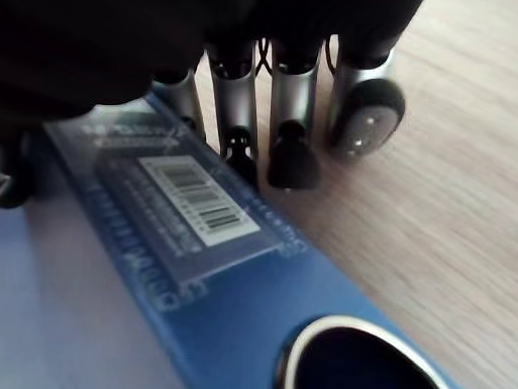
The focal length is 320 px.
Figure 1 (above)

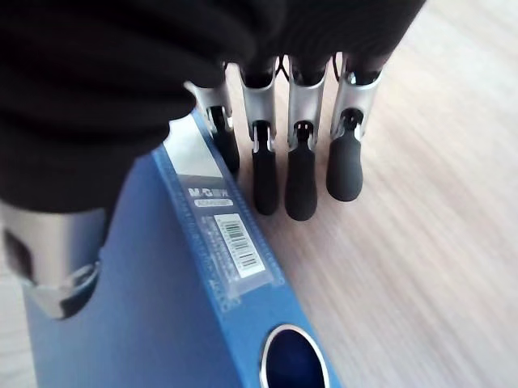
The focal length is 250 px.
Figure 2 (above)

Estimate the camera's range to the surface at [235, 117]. 199 millimeters.
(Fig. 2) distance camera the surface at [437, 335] 131 millimeters.
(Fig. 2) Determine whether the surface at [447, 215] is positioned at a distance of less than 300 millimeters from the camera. Yes.
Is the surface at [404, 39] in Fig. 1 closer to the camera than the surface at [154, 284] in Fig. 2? No.
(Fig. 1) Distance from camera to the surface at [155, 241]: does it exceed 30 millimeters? Yes.
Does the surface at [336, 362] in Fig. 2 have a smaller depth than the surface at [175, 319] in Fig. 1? No.
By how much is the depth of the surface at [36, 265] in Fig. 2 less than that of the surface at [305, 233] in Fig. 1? 107 millimeters.
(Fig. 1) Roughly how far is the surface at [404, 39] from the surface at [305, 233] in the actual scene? 107 millimeters.
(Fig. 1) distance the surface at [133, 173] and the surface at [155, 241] 21 millimeters.
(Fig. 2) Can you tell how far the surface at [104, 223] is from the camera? 68 millimeters.
